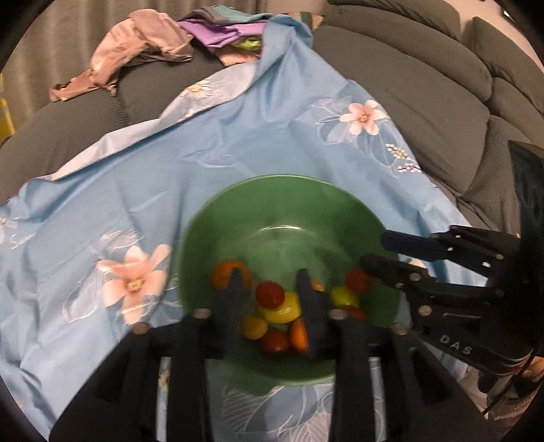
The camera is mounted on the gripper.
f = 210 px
Judging by eye, the green bowl at x=282, y=179 is 22.6 cm from the camera.
Seen from the camera, the blue flowered cloth at x=204, y=153 lies at a depth of 33.9 cm.
Seen from the camera, the red tomato at x=269, y=294 lies at a depth of 18.3 cm.
In the real scene, the green bowl at x=282, y=179 and the spot at pixel x=140, y=252 are separated by 19.9 cm, point to point.
The direct distance between the red tomato at x=269, y=294 and the grey sofa at x=425, y=102 works out to 62.3 cm.
Measured from the camera, the grey sofa at x=425, y=102 is 39.0 cm away.
The actual distance between the spot at pixel x=109, y=226 and the spot at pixel x=398, y=239 is close to 36.4 cm.
